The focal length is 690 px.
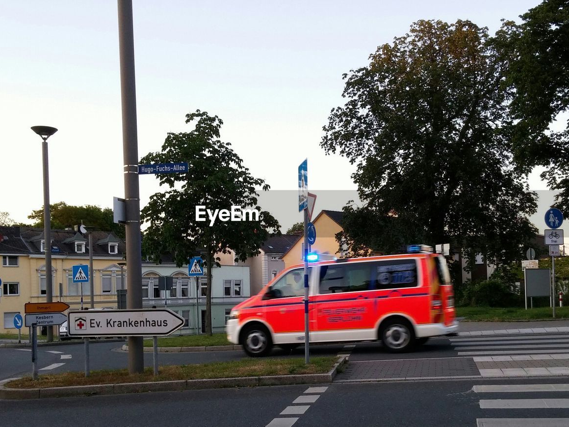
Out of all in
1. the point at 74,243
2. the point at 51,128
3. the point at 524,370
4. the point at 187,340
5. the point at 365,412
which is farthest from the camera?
the point at 74,243

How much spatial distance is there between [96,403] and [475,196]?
2945 cm

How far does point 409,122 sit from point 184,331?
30446mm

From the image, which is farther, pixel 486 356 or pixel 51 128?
pixel 51 128

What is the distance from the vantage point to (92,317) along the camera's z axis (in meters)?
11.5

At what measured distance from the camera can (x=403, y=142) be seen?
36.9 meters

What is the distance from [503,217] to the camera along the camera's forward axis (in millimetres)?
38059

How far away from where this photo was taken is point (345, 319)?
48.2 feet

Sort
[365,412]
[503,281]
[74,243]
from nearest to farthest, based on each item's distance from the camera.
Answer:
1. [365,412]
2. [503,281]
3. [74,243]

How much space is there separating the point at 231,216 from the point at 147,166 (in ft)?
42.1

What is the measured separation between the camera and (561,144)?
31.6 metres

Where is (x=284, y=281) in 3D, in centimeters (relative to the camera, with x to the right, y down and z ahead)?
(0, 152, 1542)

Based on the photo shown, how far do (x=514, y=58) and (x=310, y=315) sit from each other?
73.8 ft

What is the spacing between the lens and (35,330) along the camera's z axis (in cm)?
1173

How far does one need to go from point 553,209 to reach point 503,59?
53.7 feet

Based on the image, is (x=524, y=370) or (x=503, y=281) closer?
(x=524, y=370)

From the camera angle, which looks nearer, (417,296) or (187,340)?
(417,296)

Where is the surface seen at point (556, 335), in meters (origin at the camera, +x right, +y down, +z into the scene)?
(6.58, 2.95, 16.77)

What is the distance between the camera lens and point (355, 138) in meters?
40.3

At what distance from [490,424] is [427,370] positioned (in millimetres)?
4238

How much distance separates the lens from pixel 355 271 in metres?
14.9

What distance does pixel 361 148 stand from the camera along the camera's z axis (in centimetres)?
4029

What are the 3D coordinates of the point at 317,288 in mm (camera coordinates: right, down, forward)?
(713, 1648, 15098)
